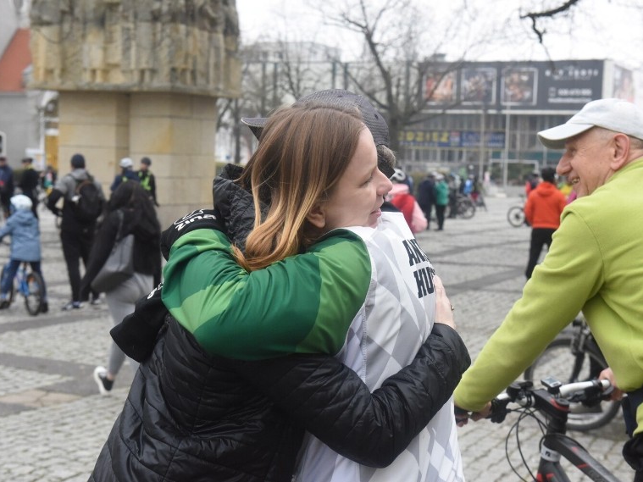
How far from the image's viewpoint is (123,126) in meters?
19.3

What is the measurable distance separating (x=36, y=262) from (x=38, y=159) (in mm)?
49319

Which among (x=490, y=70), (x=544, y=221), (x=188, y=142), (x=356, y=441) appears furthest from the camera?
(x=490, y=70)

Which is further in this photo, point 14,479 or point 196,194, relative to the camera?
point 196,194

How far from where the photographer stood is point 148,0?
60.4ft

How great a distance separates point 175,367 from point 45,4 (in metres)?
18.9

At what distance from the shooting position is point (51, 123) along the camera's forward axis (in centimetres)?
5528

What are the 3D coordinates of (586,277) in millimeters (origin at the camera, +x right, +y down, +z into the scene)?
(751, 103, 2617)

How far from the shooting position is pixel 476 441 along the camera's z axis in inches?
244

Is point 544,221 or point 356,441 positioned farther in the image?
point 544,221

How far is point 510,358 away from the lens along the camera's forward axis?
2.79 m

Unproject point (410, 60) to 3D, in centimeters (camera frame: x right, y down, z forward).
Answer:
(301, -611, 3141)

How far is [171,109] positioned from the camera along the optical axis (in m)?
18.9

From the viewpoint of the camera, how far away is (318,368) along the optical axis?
175cm

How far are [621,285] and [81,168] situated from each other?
1142 centimetres

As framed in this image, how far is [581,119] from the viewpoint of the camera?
2945mm

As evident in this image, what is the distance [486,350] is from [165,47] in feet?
54.4

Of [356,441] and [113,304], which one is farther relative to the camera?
[113,304]

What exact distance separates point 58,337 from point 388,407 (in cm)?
868

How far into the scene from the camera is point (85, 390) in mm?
7573

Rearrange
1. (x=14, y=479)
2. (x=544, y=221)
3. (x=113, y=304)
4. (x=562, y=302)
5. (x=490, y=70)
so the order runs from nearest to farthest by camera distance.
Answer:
(x=562, y=302) → (x=14, y=479) → (x=113, y=304) → (x=544, y=221) → (x=490, y=70)

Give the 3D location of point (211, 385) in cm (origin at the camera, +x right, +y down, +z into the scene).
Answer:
(-21, 28, 180)

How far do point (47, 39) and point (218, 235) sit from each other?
18.5 metres
